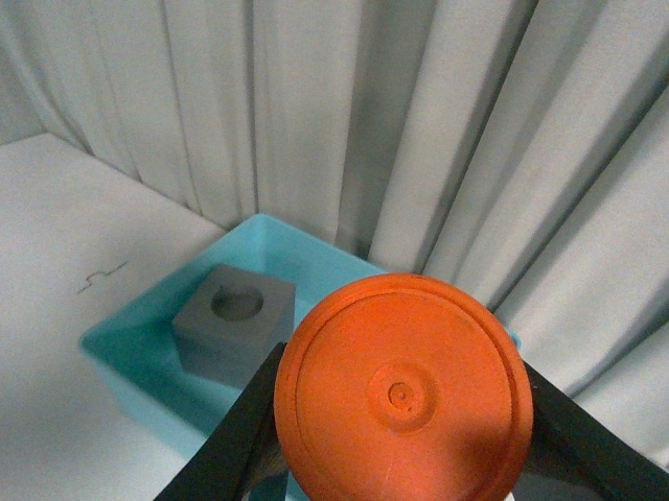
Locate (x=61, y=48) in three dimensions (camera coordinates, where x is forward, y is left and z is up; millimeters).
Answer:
(554, 369, 279)

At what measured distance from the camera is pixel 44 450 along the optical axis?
36.1 cm

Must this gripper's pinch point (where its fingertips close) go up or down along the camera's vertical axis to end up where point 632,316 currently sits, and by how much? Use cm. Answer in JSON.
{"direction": "down", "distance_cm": 3.1}

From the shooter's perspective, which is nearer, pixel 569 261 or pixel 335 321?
pixel 335 321

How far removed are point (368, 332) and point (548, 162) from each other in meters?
0.288

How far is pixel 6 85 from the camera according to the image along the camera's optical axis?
0.669 metres

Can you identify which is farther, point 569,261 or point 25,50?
point 25,50

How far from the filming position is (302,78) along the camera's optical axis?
0.381 meters

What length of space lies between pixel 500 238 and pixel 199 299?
0.287 metres

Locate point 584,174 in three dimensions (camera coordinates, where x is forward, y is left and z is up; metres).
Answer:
(0.316, -0.191, 0.062)

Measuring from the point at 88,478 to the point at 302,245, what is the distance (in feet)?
0.971

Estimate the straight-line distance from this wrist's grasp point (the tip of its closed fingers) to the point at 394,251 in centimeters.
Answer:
35.4

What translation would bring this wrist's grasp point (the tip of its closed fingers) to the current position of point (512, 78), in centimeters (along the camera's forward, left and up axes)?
(19.8, -12.0, 15.1)

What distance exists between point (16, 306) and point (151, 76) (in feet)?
1.018

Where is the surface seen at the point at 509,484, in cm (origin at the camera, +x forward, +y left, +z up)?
(6.8, -2.9, -3.8)

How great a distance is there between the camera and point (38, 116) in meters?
0.730

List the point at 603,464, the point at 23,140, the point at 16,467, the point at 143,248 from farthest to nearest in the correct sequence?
the point at 23,140, the point at 143,248, the point at 16,467, the point at 603,464

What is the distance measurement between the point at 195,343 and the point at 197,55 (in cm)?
29.6

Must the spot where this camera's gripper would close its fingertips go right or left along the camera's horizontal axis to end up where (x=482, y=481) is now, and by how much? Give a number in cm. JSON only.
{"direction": "right", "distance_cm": 1.7}

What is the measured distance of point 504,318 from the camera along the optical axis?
41.9 cm

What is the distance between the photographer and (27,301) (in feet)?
1.570

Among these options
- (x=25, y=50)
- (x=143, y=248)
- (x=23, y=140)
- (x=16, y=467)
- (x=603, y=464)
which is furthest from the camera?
(x=23, y=140)

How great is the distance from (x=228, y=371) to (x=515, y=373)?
0.365 meters

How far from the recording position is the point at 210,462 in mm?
63

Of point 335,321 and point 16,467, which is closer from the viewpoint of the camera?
point 335,321

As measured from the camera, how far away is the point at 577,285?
360 mm

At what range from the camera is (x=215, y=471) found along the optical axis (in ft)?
0.204
